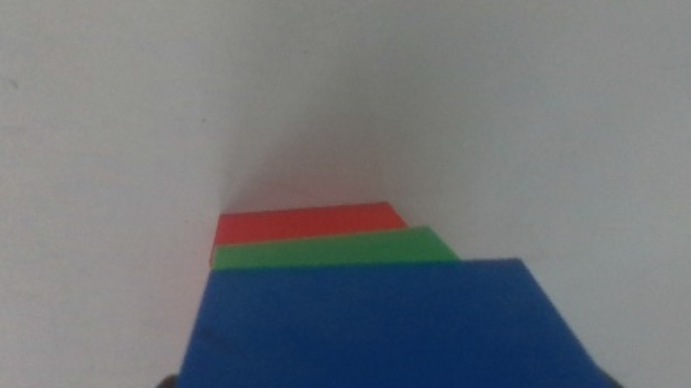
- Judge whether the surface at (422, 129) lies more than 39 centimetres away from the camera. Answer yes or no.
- No.
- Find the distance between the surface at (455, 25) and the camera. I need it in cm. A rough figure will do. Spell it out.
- Twenty-four centimetres.
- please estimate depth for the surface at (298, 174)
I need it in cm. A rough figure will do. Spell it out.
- Twenty-four centimetres.
